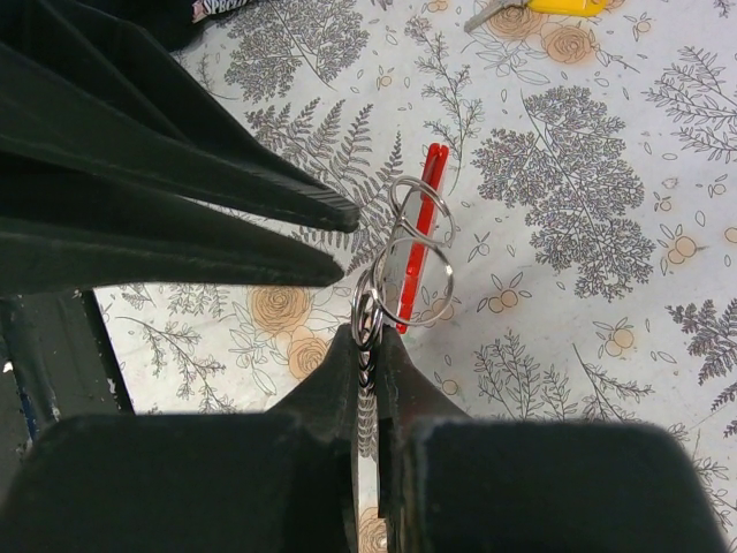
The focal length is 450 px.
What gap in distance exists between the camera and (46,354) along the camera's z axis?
296 mm

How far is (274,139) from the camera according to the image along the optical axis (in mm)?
300

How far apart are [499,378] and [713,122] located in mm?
185

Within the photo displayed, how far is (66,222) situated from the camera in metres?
0.080

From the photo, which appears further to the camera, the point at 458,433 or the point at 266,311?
the point at 266,311

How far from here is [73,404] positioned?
0.933ft

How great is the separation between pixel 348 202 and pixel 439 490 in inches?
2.90

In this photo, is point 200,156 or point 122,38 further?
point 122,38

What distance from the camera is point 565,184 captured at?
0.255 metres

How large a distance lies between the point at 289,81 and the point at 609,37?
20.4 cm

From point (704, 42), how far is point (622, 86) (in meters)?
0.051

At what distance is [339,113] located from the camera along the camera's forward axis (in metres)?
0.295

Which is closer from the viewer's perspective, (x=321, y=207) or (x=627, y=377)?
(x=321, y=207)

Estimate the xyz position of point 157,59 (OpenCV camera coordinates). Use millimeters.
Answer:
(-54, -55, 111)

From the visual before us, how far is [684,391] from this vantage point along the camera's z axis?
22.1 centimetres

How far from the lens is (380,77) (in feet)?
0.968

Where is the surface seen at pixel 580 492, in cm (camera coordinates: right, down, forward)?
(1.4, 1.4, 3.1)

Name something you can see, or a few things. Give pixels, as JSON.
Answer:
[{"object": "keyring", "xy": [427, 207]}]
